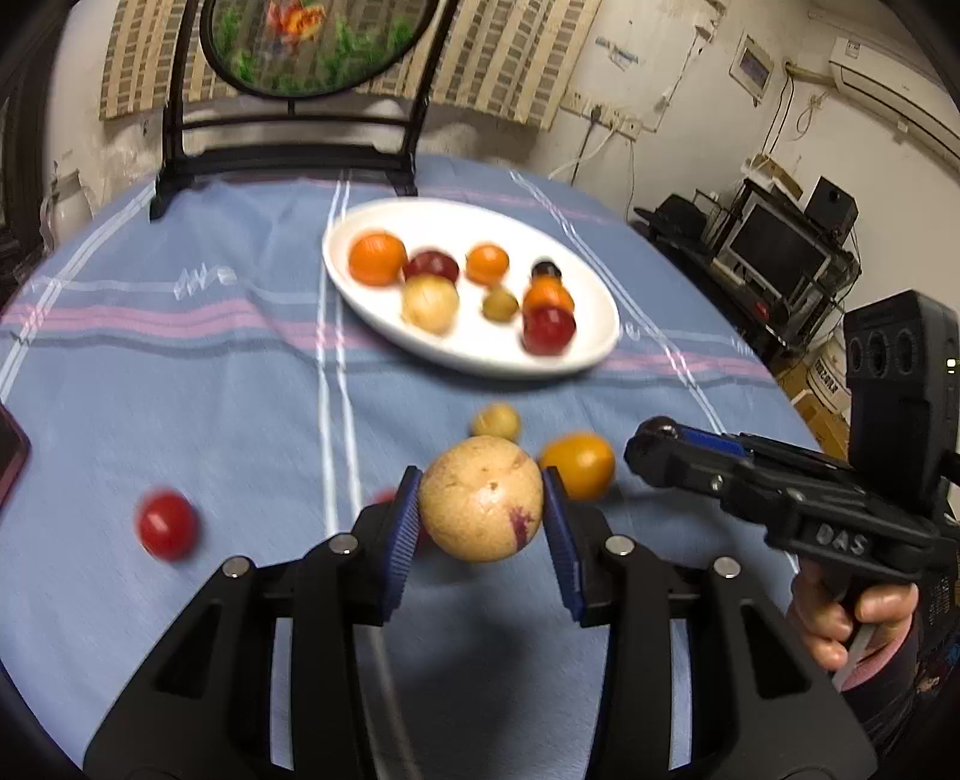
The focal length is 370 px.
How much jaw opening does the pale yellow fruit require? Tell me briefly.
Answer:
3.7 cm wide.
Estimate the distance from the camera to the pale yellow fruit. Tell me briefly.
Answer:
9.8 cm from the camera.
Of the blue cloth and the white plate, which is a longer way from the camera? Tell me briefly.
Answer:
the white plate
